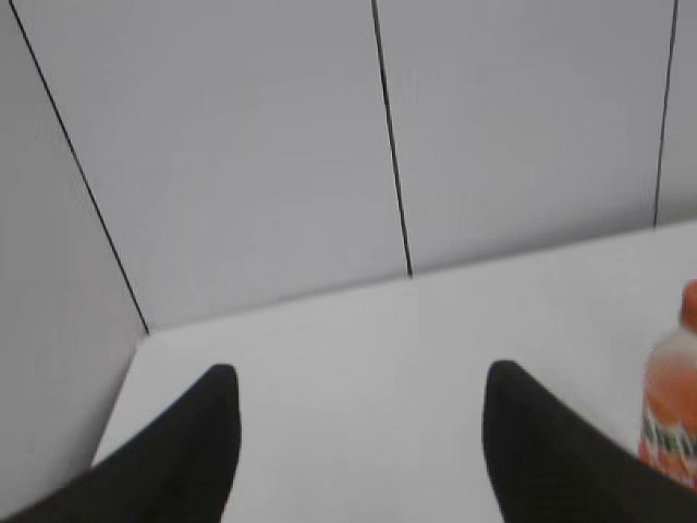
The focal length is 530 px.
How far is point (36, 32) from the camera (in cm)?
60.9
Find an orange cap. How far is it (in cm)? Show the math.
Pixel: (688, 316)
Edges: (688, 283), (688, 328)
Apparent span = 328 - 283 = 45 px
Physical span ≈ 2.6 cm
Depth = focal length × physical span / apparent span = 530 × 2.6 / 45 = 30.6 cm
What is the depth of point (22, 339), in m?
0.549
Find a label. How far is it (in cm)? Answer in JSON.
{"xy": [667, 446], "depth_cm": 32.6}
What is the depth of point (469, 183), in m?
0.747
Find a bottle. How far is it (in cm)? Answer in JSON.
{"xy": [669, 418], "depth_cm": 31.7}
